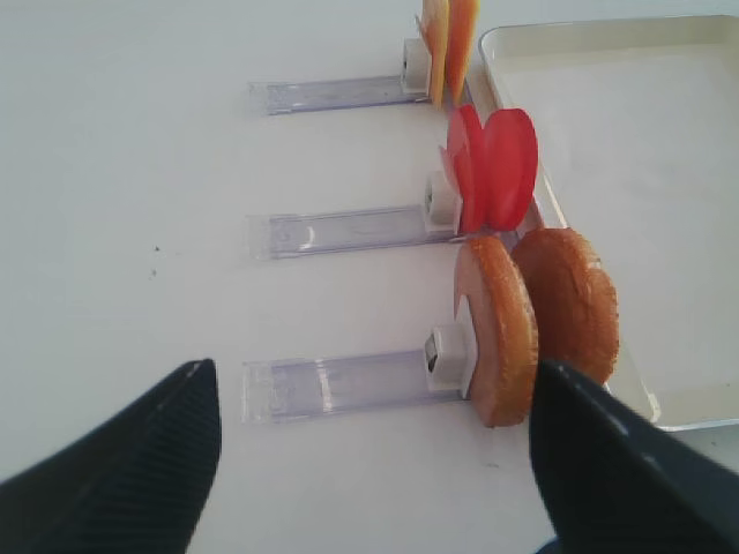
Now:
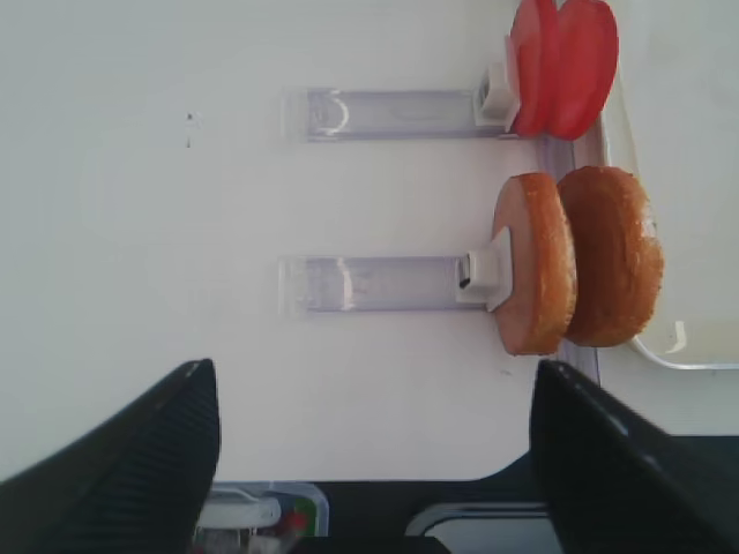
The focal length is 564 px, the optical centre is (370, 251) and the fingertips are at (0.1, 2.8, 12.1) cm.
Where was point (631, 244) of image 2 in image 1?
[580, 277]
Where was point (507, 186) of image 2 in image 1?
[458, 258]
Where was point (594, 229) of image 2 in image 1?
[543, 279]
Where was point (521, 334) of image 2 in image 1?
[493, 389]
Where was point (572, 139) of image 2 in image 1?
[514, 226]
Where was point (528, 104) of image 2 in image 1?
[468, 197]
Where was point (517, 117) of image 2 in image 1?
[462, 213]
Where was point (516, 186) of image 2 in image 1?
[465, 248]
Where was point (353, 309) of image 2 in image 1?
[324, 412]
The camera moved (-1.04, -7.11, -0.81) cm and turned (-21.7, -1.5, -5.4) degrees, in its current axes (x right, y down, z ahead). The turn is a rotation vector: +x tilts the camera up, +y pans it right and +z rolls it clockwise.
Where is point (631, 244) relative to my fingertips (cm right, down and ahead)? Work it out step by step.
In image 1: (580, 277)
Lens distortion: small
With the camera's turn undone = (580, 277) rotated by (21.7, 1.5, 5.4) degrees = (615, 78)
Disparity in y = 78 - 244 = -166 px
Pixels from centre = 78 - 251 = -173 px
Depth = (focal length × move down - pixels from centre × move ahead) / disparity = (564 × (-7.11) - (-173) × (-0.81)) / (-166) = (-4010.04 - 140.13) / (-166) = -4150.17 / (-166) = 25.0 cm
Right of the camera = (x - centre x) × depth / focal length = (631 - 370) × 25.0 / 564 = 11.6 cm
Down from the camera = (y - centre y) × depth / focal length = (244 - 251) × 25.0 / 564 = -0.3 cm
From the fingertips = (right, down, depth) - fingertips = (11.6, -0.3, 25.0) - (0.1, 2.8, 12.1) = (11.5, -3.1, 12.9) cm
Between the fingers? no
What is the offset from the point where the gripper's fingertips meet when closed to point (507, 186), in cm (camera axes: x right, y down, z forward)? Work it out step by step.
In image 1: (458, 258)
Lens distortion: small
With the camera's turn undone = (458, 258) rotated by (21.7, 1.5, 5.4) degrees = (489, 44)
Disparity in y = 44 - 186 = -142 px
Pixels from centre = 44 - 251 = -207 px
Depth = (focal length × move down - pixels from centre × move ahead) / disparity = (564 × (-7.11) - (-207) × (-0.81)) / (-142) = (-4010.04 - 167.67) / (-142) = -4177.71 / (-142) = 29.4 cm
Right of the camera = (x - centre x) × depth / focal length = (507 - 370) × 29.4 / 564 = 7.1 cm
Down from the camera = (y - centre y) × depth / focal length = (186 - 251) × 29.4 / 564 = -3.4 cm
From the fingertips = (right, down, depth) - fingertips = (7.1, -3.4, 29.4) - (0.1, 2.8, 12.1) = (7.0, -6.2, 17.3) cm
Between the fingers? no
